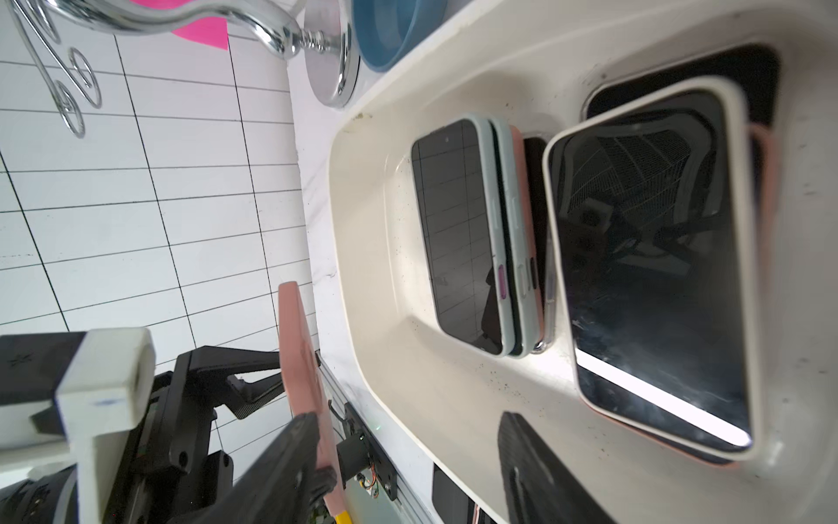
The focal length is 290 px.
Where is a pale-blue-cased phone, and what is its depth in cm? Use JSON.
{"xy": [458, 235], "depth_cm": 21.2}
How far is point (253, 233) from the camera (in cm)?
67.9
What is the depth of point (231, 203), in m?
0.640
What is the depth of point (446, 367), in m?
0.331
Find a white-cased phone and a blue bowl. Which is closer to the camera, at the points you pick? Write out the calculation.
White-cased phone: at (648, 272), depth ≈ 13.7 cm
Blue bowl: at (394, 32), depth ≈ 30.0 cm
Compare the depths: 13.7 < 30.0
Closer to the camera: white-cased phone
